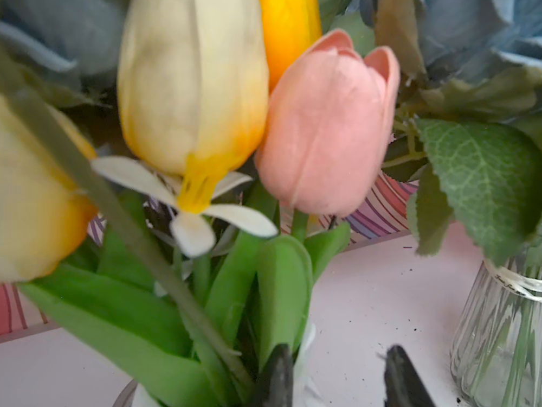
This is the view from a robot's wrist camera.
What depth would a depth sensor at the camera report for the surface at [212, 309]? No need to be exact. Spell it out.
Twelve centimetres.
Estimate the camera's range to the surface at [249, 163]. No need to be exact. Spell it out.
Ten centimetres.
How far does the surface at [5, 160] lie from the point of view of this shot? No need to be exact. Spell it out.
Seven centimetres.
